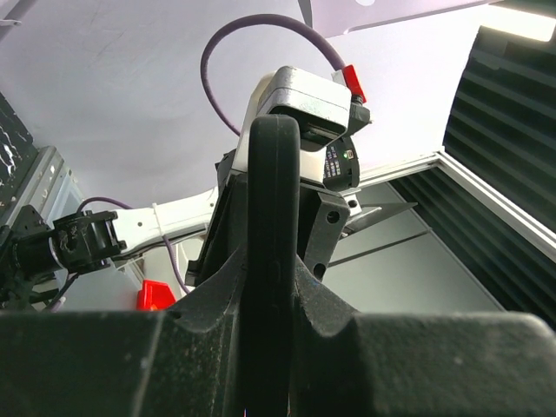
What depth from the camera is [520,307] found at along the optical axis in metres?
2.508

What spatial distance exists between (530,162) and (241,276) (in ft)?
8.447

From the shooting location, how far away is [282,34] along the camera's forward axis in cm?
64.8

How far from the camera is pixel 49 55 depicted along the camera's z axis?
58.2cm

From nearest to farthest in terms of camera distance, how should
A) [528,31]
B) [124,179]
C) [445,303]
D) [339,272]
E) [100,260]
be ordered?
[100,260] < [124,179] < [528,31] < [445,303] < [339,272]

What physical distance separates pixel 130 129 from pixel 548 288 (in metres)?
2.671

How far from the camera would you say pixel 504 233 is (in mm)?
2454

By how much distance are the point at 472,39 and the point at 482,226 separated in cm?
229.6

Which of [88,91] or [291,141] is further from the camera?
[88,91]

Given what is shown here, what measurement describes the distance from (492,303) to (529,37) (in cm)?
197.5

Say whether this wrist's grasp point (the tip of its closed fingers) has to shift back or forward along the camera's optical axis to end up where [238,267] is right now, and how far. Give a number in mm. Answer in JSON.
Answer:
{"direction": "back", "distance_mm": 37}

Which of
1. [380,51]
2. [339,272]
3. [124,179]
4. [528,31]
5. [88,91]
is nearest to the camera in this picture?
[88,91]

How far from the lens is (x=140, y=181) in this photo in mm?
807

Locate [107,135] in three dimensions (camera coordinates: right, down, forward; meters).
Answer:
(-0.344, -0.160, 0.708)

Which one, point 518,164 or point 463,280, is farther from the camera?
point 463,280

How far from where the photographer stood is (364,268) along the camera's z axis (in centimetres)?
320.0

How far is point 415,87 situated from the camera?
0.800 metres

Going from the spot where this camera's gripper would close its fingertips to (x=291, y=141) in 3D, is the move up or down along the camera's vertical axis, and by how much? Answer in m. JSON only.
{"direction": "up", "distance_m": 0.037}

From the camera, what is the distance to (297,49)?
26.64 inches

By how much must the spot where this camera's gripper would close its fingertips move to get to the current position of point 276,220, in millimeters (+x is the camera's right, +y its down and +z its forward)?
(3, -16, -59)

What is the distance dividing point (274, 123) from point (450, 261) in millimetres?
3475

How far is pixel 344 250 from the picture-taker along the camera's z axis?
337.7 centimetres

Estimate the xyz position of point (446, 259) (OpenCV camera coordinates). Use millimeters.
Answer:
(1627, 445, 3135)

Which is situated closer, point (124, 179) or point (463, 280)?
point (124, 179)

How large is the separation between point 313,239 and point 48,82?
64.5 centimetres

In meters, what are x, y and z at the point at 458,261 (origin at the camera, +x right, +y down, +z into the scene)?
(1.709, 0.455, 3.091)

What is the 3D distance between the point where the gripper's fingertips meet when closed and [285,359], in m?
0.063
